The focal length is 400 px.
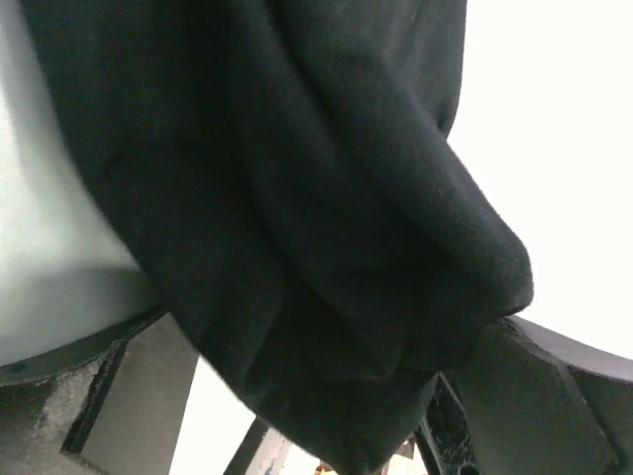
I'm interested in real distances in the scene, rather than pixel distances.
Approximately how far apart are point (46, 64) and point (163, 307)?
6.6 centimetres

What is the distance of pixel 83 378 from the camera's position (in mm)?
74

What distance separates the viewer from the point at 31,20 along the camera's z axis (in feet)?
0.227

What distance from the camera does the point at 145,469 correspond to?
0.099 m

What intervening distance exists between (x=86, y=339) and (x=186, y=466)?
12.7 cm

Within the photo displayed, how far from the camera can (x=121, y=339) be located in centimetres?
9.1

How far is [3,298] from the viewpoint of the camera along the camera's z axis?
7.6 centimetres

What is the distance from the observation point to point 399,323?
0.364 ft

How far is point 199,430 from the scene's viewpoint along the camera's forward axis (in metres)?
0.193

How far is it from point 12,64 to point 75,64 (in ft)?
0.035

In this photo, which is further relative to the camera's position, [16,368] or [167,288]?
[167,288]

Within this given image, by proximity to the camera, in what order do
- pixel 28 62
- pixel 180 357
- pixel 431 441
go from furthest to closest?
pixel 431 441
pixel 180 357
pixel 28 62

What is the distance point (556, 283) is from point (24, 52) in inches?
29.66

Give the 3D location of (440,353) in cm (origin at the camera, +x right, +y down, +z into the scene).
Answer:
(3.5, 3.2, 11.1)

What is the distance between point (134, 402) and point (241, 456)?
0.707 ft

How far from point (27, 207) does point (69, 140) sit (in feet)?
0.050

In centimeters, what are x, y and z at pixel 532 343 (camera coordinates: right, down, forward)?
(4.7, 2.3, 8.6)

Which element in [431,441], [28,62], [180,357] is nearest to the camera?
[28,62]

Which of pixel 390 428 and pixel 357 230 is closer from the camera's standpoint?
pixel 357 230

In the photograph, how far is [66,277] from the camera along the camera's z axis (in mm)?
89

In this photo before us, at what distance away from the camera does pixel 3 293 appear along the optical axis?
76mm

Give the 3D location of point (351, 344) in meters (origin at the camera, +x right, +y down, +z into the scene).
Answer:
(0.010, 0.030, 0.114)
